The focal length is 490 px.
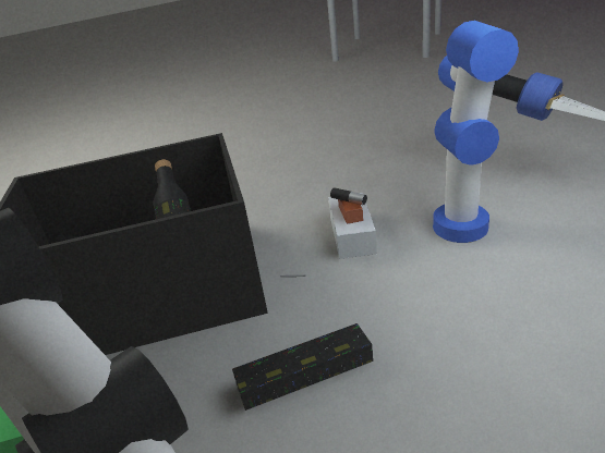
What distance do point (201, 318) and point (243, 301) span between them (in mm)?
76

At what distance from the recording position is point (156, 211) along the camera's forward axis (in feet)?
2.727

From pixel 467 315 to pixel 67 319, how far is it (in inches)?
24.90

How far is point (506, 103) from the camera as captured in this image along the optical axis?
4.890 ft

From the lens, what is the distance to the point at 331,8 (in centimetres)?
202.3

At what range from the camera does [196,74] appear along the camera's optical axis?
7.428ft

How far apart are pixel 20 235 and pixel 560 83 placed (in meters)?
0.972

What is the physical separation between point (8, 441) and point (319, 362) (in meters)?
0.421

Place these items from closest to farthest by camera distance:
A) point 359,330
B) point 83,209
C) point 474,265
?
point 359,330, point 474,265, point 83,209

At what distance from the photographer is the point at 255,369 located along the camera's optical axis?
69.1cm

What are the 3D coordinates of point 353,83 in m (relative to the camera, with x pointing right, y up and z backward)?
(0.190, 0.533, -1.849)

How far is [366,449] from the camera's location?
0.612 meters

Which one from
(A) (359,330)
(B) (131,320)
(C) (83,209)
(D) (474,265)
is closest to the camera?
(A) (359,330)

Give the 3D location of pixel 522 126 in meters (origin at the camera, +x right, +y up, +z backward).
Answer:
(0.586, 0.266, -1.342)

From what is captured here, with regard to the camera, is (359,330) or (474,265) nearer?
(359,330)

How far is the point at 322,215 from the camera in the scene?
108.8 cm

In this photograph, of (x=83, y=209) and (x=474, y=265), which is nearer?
(x=474, y=265)

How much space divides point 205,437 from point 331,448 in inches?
6.62

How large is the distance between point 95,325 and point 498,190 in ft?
2.780

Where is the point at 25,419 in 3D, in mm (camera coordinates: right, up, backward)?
(-162, -113, -283)

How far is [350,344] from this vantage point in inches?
27.96

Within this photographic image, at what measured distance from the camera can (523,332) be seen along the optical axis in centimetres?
74.1
